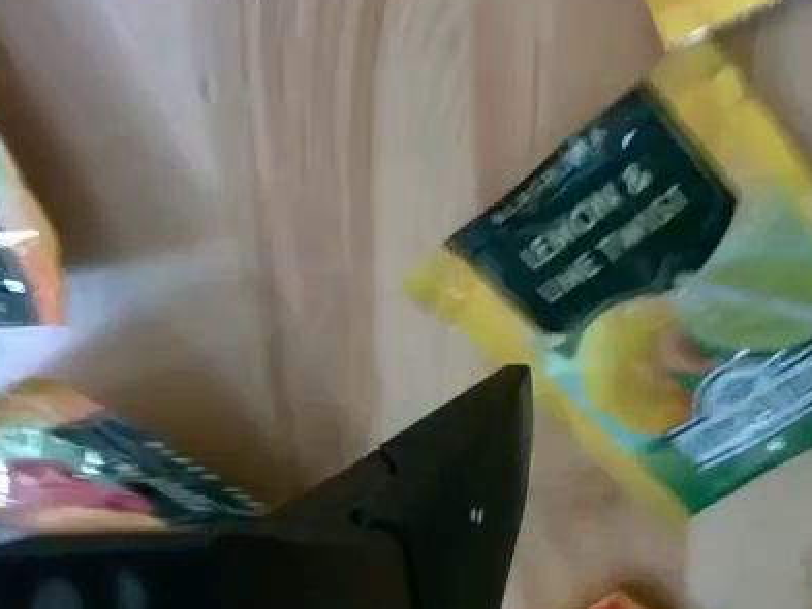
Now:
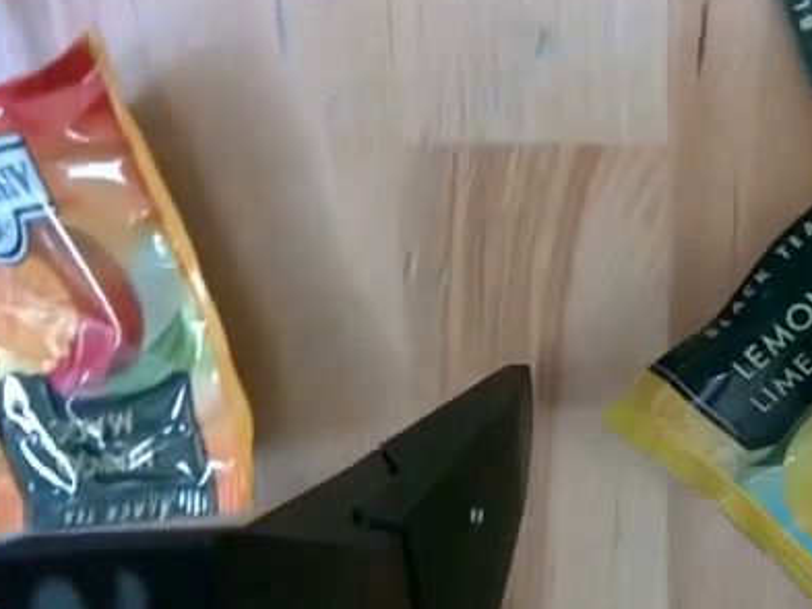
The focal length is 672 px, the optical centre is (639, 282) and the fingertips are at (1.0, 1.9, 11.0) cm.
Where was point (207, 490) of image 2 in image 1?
[17, 302]
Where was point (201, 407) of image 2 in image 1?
out of view
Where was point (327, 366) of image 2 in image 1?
[134, 188]
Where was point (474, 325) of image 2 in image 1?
[281, 149]
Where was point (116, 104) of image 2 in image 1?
out of view
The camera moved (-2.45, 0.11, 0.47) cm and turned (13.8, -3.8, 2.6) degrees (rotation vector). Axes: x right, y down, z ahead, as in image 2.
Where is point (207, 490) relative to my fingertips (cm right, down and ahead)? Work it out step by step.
Match in image 1: (17, 302)
Lens distortion: small
With the camera's turn undone = (17, 302) rotated by (-13.8, 3.8, -2.6) degrees = (77, 490)
Parallax in x = 77 − 207 = -130 px
Pixels from centre = 77 − 639 = -562 px
Depth = (focal length × move right − pixels from centre × move ahead) / parallax = (672 × (-2.45) − (-562) × 0.47) / (-130) = (-1646.4 − (-264.14)) / (-130) = -1382.26 / (-130) = 10.6 cm
Right of the camera = (x − centre x) × depth / focal length = (207 − 639) × 10.6 / 672 = -6.8 cm
Down from the camera = (y − centre y) × depth / focal length = (490 − 282) × 10.6 / 672 = 3.3 cm
From the fingertips = (right, down, depth) − fingertips = (-6.8, 3.3, 10.6) − (1.0, 1.9, 11.0) = (-7.8, 1.4, -0.4) cm
Would the fingertips close on that exact spot? no
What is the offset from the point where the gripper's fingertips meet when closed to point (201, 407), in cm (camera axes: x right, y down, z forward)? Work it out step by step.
Match in image 1: out of view, so can't triangulate
Estimated depth ≈ 10.6 cm
Right of the camera = (x − centre x) × depth / focal length = (201 − 639) × 10.6 / 672 = -6.9 cm
Down from the camera = (y − centre y) × depth / focal length = (407 − 282) × 10.6 / 672 = 2.0 cm
From the fingertips = (right, down, depth) − fingertips = (-6.9, 2.0, 10.6) − (1.0, 1.9, 11.0) = (-7.9, 0.1, -0.4) cm
Would the fingertips close on that exact spot? no
